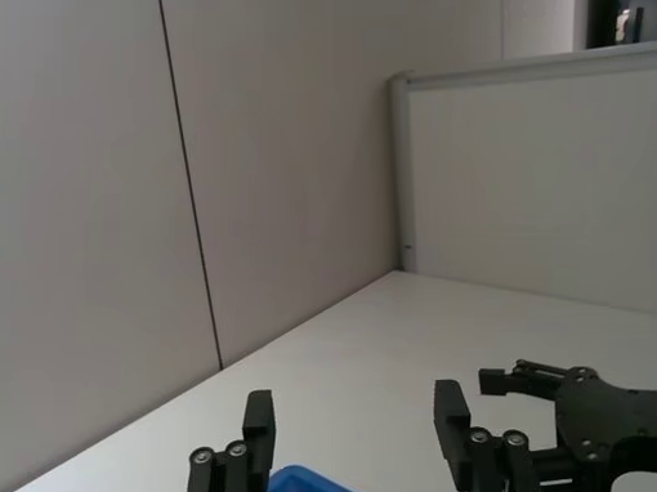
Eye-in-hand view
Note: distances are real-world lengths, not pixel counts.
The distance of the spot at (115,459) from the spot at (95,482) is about 3.1 cm.
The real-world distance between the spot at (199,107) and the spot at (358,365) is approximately 36.8 cm.
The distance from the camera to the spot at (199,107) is 58.8 cm.
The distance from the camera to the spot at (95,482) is 46.6 cm.
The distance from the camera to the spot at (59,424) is 49.8 cm.
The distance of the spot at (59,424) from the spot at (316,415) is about 25.6 cm.
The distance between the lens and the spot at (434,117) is 81.6 cm.
